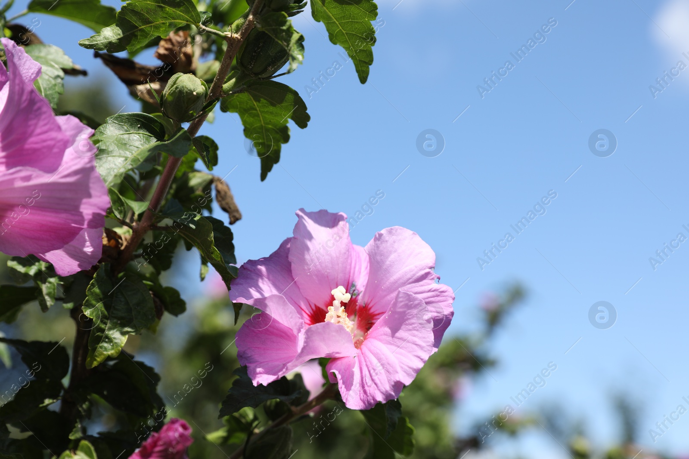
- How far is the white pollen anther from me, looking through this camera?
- Its depth is about 13.1 in.
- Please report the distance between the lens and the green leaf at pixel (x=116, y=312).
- Maybe 11.9 in.
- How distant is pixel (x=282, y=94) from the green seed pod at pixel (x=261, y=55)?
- Roughly 1.0 in in a straight line.
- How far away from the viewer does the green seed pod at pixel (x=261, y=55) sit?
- About 11.3 in.
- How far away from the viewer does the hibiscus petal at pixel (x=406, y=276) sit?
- Estimated at 12.4 in.
